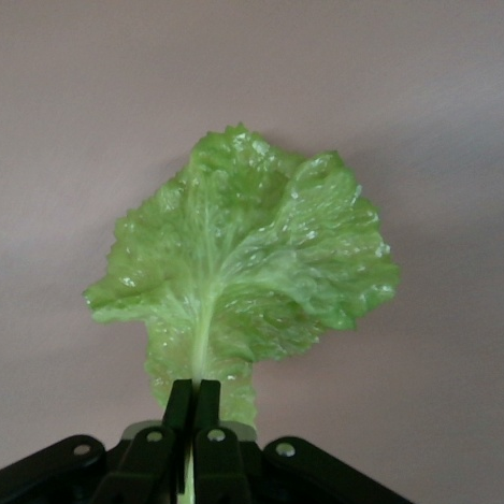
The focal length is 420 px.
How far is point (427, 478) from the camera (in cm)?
26.2
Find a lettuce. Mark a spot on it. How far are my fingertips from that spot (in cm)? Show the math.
Where the fingertips would meet: at (195, 420), depth ≈ 16.4 cm
Lettuce: at (255, 253), depth ≈ 17.1 cm
Forward = object depth - fingertip depth = 17.1 - 16.4 = 0.7 cm
Right of the fingertips ≈ 2.4 cm
Down from the fingertips ≈ -6.6 cm
Distance = √(forward² + right² + down²) = √(0.7² + 2.4² + (-6.6)²) = 7.1 cm
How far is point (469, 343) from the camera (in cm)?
24.7
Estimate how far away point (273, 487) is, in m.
0.108
